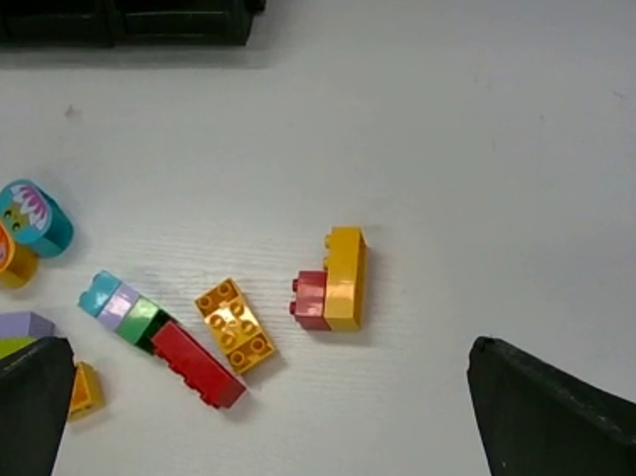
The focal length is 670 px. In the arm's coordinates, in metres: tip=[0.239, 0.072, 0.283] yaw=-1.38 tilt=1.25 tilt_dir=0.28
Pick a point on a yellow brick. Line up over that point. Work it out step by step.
Yellow brick: at (345, 261)
Going straight down, the gripper lands at: (390, 461)
Offset right in the picture ≈ -0.017 m
Offset up in the picture ≈ 0.121 m
Picture right, in the arm's axes = (cos(yaw), sin(yaw)) = (cos(-1.38), sin(-1.38)) = (0.190, -0.982)
Picture up, in the arm's axes = (-sin(yaw), cos(yaw)) = (0.982, 0.190)
Move = offset right · picture right + offset up · picture up = -0.017 · (0.190, -0.982) + 0.121 · (0.982, 0.190) = (0.116, 0.040) m
Target = tip + move = (0.239, 0.072) + (0.116, 0.040) = (0.355, 0.112) m
Distance to move = √(0.116² + 0.040²) = 0.123 m
Lined up before the move (within 0.02 m)? 0.123 ≥ 0.02, so no
